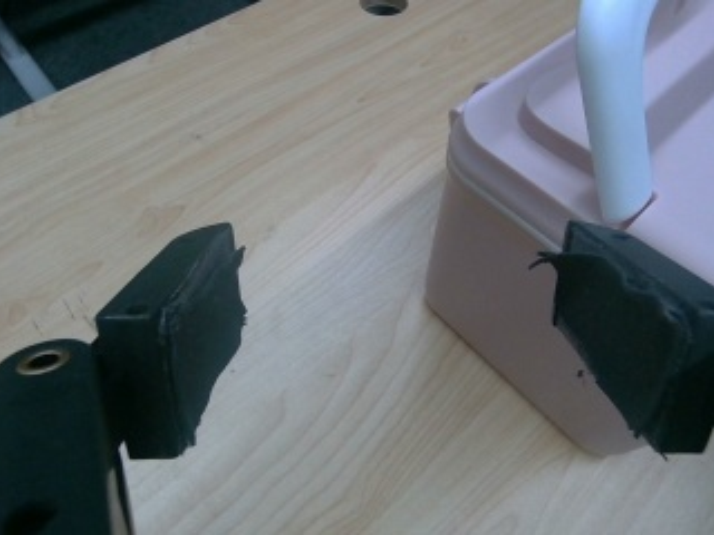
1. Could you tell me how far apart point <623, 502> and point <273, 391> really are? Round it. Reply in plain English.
Approximately 20 cm.
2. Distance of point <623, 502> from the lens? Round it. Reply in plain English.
The camera is 25 cm from point <623, 502>.
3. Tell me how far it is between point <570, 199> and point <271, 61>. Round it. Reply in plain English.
Best guess: 35 cm.
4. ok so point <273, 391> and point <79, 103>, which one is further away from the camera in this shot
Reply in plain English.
That would be point <79, 103>.
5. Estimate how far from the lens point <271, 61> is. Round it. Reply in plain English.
It's 45 cm away.
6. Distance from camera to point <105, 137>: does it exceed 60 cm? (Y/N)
N
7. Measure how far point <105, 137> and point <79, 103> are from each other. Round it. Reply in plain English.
It's about 5 cm.
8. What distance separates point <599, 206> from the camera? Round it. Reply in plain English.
Somewhere near 17 cm.
